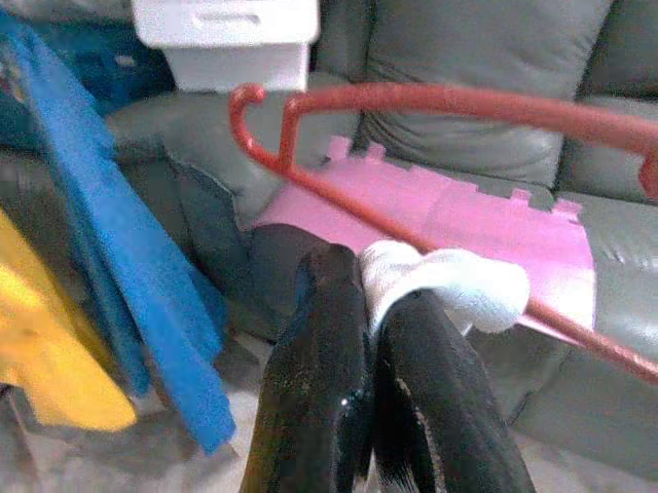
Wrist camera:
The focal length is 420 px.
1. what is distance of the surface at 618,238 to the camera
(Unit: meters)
0.771 meters or so.
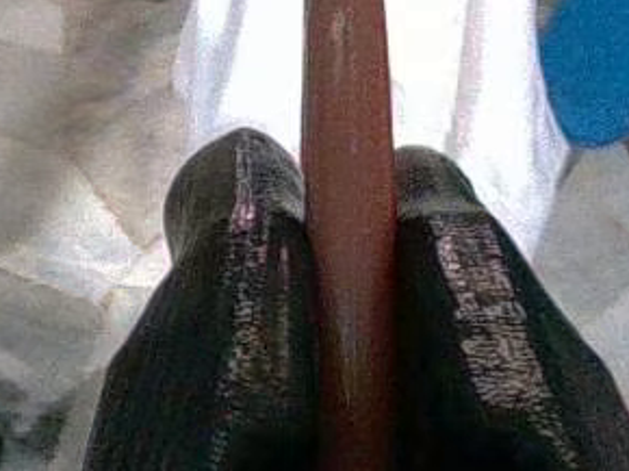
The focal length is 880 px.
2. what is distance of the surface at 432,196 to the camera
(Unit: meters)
0.081 meters or so.
